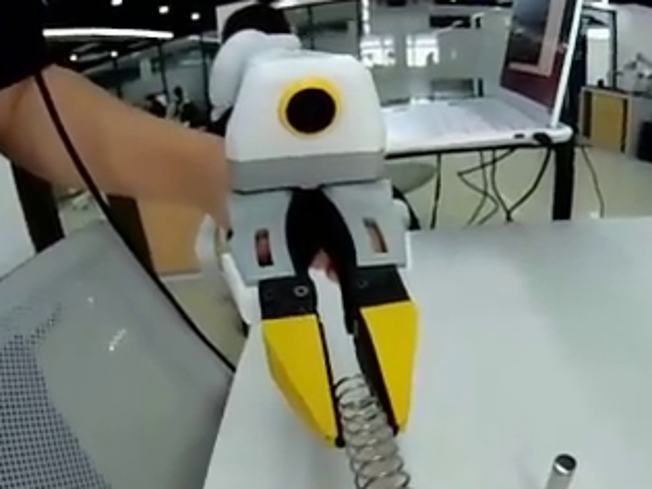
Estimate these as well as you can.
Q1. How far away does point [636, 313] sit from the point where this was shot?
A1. 34.8 centimeters

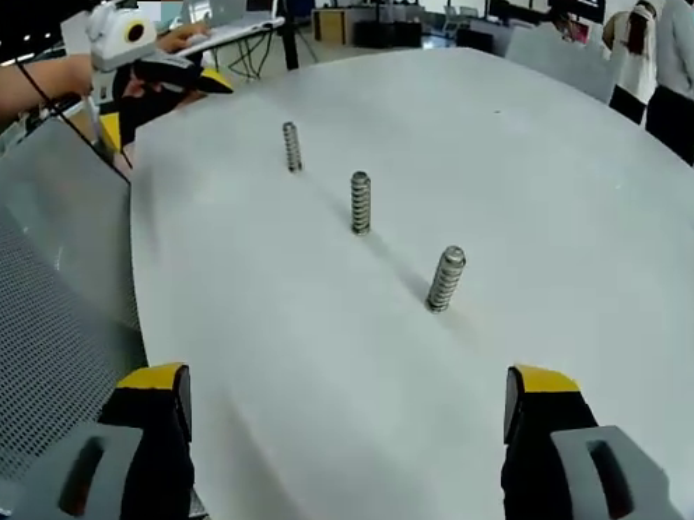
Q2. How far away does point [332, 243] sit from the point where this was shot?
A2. 24.9 centimeters

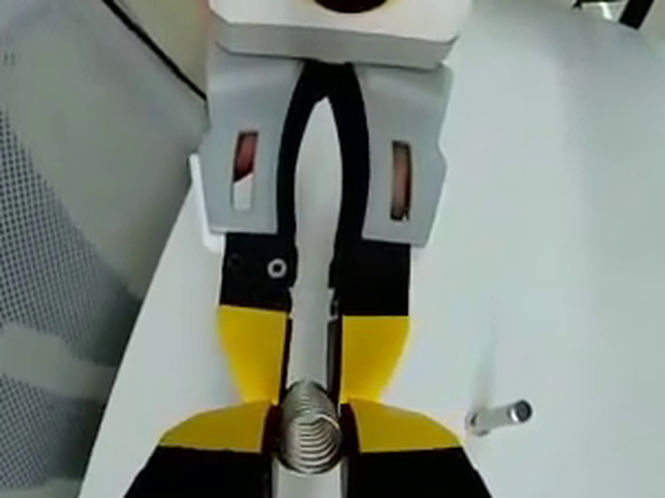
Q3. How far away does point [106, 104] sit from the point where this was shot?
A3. 24.9 centimeters

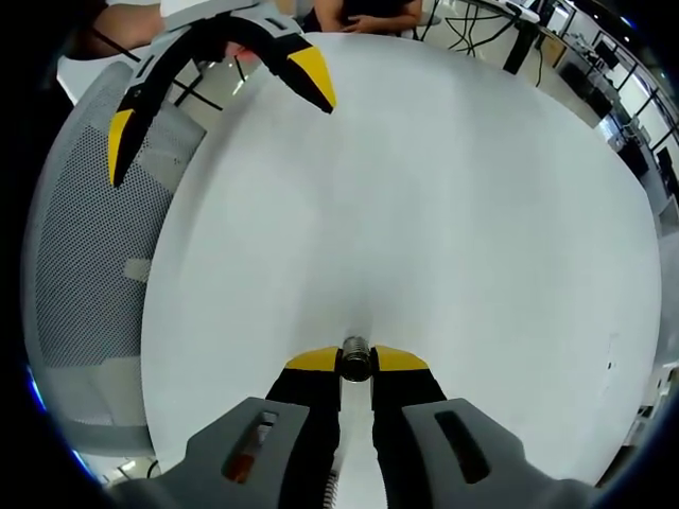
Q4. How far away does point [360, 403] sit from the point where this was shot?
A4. 13.2 centimeters

